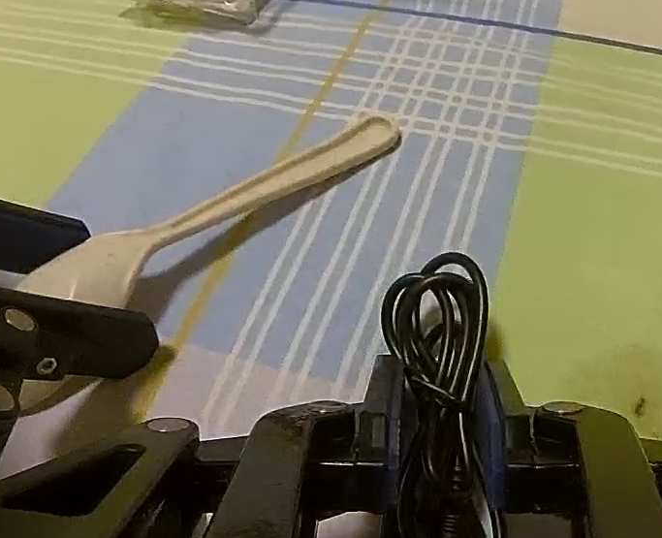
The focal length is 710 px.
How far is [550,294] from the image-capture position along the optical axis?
19.6cm

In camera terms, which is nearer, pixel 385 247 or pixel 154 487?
pixel 154 487

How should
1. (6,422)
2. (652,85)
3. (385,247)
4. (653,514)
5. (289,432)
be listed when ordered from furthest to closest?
(652,85), (385,247), (6,422), (289,432), (653,514)

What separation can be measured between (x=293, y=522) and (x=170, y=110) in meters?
0.22

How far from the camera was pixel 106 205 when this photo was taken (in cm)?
23.4

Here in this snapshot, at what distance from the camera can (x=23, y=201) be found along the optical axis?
23.9 centimetres

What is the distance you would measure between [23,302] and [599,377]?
14.0cm

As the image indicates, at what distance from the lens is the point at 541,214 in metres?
0.21

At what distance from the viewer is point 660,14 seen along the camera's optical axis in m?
0.28

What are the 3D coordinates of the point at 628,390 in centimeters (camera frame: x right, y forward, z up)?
(7.5, 17.4, -3.2)

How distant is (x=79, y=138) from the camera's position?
25.7 cm

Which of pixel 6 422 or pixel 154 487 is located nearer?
pixel 154 487

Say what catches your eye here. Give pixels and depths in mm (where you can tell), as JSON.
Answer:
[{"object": "spoon", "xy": [267, 193], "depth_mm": 224}, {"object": "coiled black cable", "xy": [435, 298]}]

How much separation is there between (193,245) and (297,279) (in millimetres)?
36

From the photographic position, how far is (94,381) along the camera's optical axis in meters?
0.19

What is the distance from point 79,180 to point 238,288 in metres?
0.08

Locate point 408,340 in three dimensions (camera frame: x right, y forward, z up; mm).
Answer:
(16, 151, -15)

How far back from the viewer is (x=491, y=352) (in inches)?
7.35
